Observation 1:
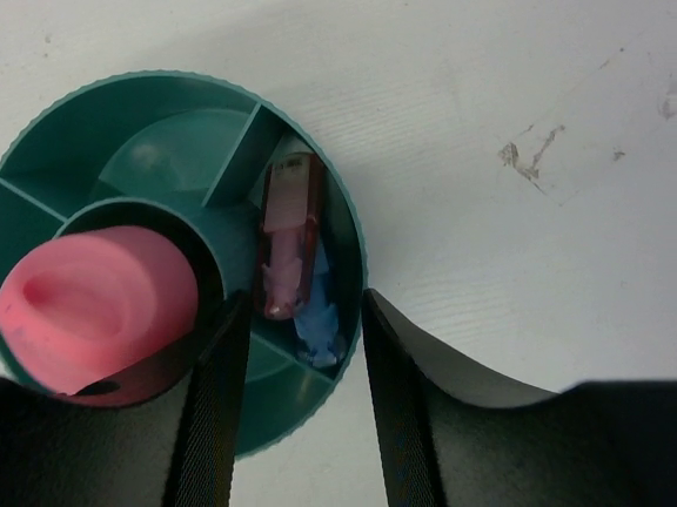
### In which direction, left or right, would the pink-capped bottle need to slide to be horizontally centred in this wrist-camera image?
right

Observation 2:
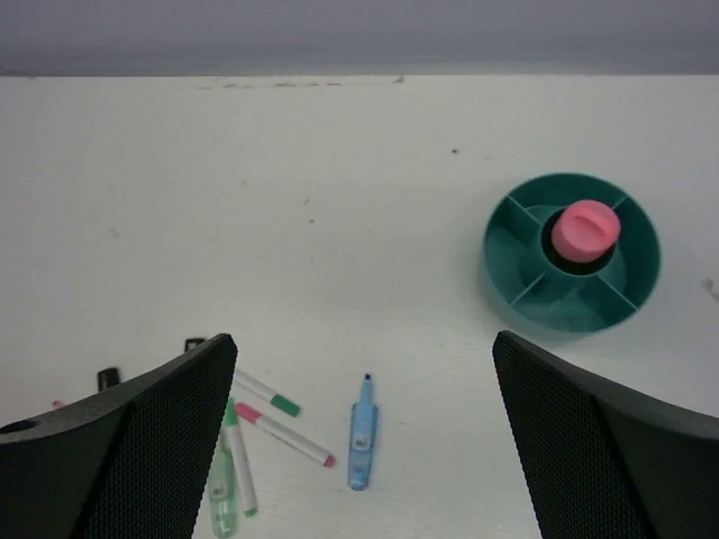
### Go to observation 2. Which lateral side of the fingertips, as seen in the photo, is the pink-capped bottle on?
right

